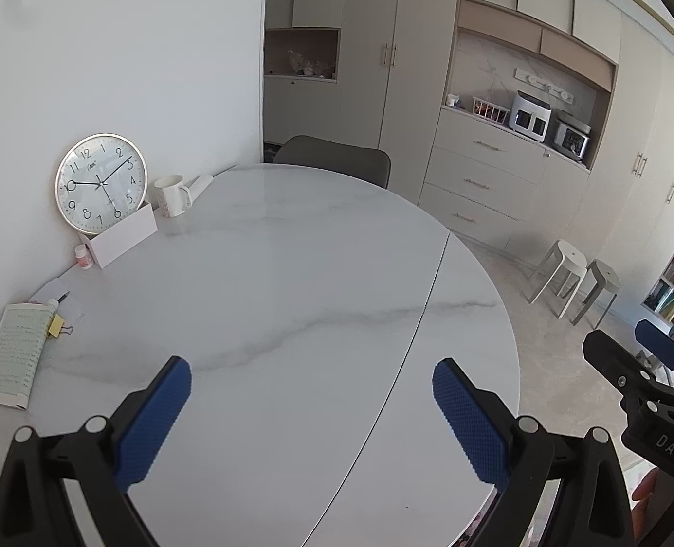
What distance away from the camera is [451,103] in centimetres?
179.1

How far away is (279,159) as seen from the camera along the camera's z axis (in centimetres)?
113.6

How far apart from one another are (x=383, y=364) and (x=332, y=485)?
21.4 centimetres

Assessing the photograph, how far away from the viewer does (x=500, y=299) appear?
63.0 centimetres

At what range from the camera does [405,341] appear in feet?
1.69

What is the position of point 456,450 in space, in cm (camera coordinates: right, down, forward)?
(18.4, 25.9, 36.3)

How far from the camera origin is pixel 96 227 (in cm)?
54.6

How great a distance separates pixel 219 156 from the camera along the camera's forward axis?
0.93 meters

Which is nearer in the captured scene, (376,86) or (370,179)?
(370,179)

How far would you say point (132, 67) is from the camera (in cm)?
47.5

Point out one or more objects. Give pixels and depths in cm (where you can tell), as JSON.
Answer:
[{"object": "white box", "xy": [125, 238], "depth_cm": 58.1}, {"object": "yellow binder clip", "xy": [57, 327], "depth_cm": 38.4}, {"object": "notebook", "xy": [15, 354]}, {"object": "grey chair", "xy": [337, 157], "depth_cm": 108.9}, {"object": "wall clock", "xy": [100, 184], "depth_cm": 52.8}, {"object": "small bottle", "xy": [83, 257], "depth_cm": 51.7}]

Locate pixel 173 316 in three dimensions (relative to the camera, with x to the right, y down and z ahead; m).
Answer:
(-0.296, 0.077, 0.486)

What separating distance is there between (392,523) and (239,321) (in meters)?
0.41

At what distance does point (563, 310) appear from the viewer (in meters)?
1.68

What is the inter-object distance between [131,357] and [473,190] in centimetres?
223.6

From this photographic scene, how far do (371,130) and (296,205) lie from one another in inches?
63.04

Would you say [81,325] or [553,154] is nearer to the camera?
[81,325]

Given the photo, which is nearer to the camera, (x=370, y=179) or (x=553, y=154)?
(x=370, y=179)
